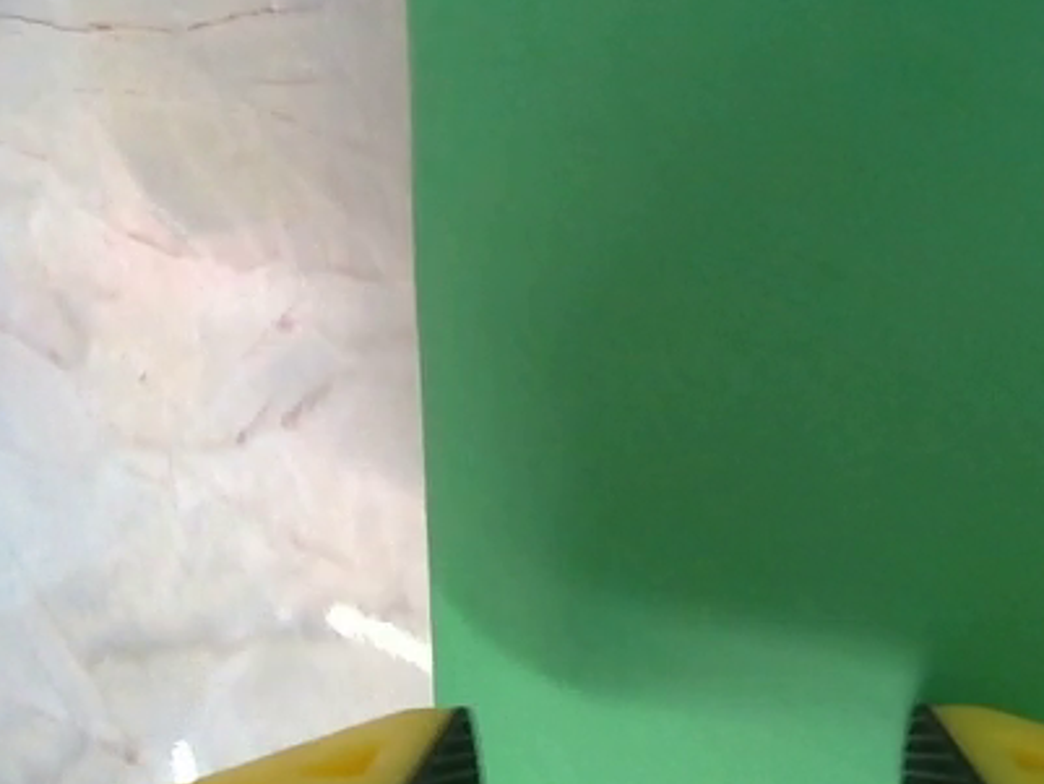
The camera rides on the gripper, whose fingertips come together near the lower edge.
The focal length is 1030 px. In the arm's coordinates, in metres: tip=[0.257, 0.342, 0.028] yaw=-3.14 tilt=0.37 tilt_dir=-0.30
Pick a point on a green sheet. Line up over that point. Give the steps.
Green sheet: pixel (967, 162)
Going straight down, the gripper lands at: (747, 652)
Gap right in the image ≈ 0.019 m
Gap up in the image ≈ 0.052 m
Image right, in the arm's axes = (cos(yaw), sin(yaw)) = (cos(-3.14), sin(-3.14)) = (-1.000, -0.002)
Image up, in the arm's axes = (-sin(yaw), cos(yaw)) = (0.002, -1.000)
Move = gap right * image right + gap up * image up = 0.019 * (-1.000, -0.002) + 0.052 * (0.002, -1.000) = (-0.019, -0.052) m
New position = tip + move = (0.257, 0.342) + (-0.019, -0.052) = (0.238, 0.290) m
Distance to move = sqrt((-0.019)^2 + (-0.052)^2) = 0.055 m
Lined up before the move (within 0.02 m)? 0.055 >= 0.02, so no
